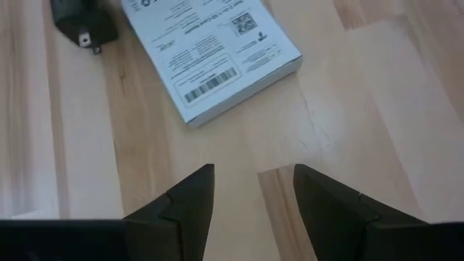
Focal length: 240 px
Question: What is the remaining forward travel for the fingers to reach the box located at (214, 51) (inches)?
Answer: About 2.6 in along the axis.

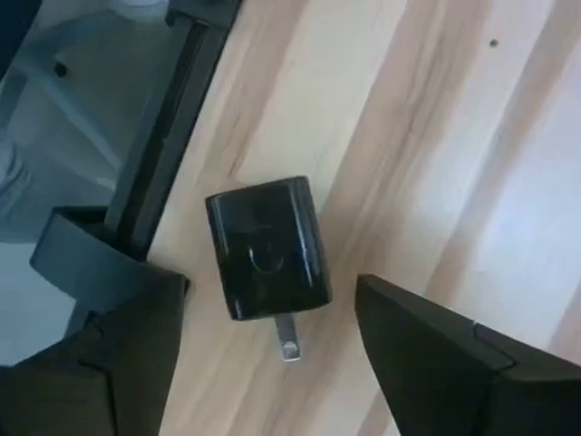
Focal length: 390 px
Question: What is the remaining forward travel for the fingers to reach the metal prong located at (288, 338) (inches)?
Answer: About 0.4 in along the axis.

